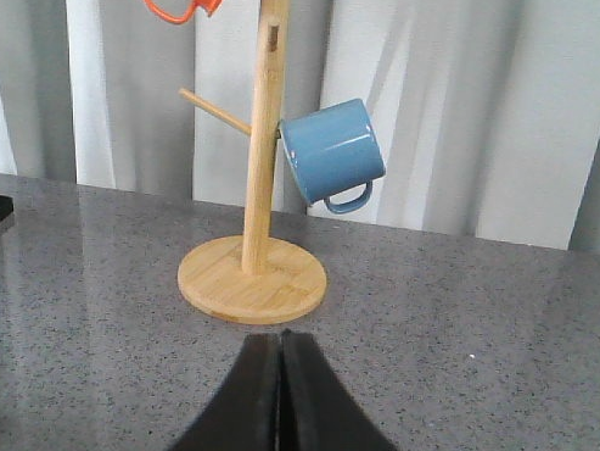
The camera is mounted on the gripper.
What distance is the point at (521, 65) from the camera at?
A) 27.0 cm
B) 57.7 cm
B)
What distance separates the point at (512, 73) from the point at (460, 265)?
A) 9.1 cm
B) 18.9 cm
B)
Which is farther away in this picture, the point at (550, 48) or the point at (483, 194)?
A) the point at (550, 48)
B) the point at (483, 194)
B)
Which is further into the scene, the point at (554, 348) or the point at (512, 73)?
A) the point at (554, 348)
B) the point at (512, 73)
B)
Determine whether the point at (375, 124) is positioned at a distance of less than 81 cm from the camera.
A) No
B) Yes
B)
is the point at (460, 265) closer than 90 cm to the camera
A) No
B) Yes
B)
distance the point at (483, 194) and the point at (550, 48)
A) 71.3 cm
B) 33.6 cm
C) 15.8 cm
C)
